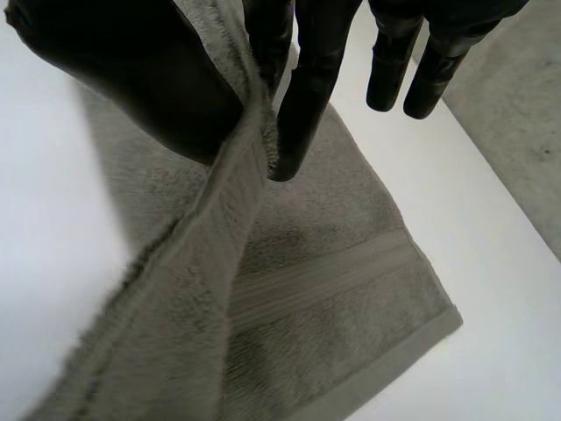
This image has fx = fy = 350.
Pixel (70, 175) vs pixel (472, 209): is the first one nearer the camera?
Yep

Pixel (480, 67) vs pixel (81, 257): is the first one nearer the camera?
Nope

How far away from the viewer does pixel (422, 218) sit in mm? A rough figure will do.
Approx. 402 mm

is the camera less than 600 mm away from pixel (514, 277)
Yep

